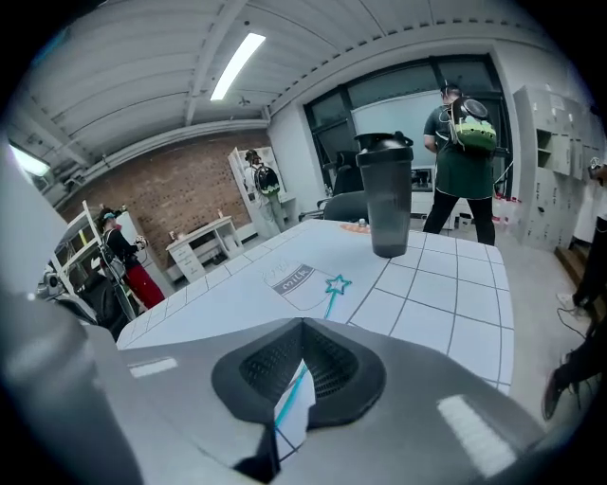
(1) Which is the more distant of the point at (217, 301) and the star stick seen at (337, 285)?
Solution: point at (217, 301)
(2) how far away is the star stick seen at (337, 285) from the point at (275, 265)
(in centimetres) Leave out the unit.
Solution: 16.5
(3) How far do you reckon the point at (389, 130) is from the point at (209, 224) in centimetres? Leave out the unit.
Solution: 362.8
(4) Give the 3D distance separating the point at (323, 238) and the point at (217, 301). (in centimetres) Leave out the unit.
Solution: 30.9
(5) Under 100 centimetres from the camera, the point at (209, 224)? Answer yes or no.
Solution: No
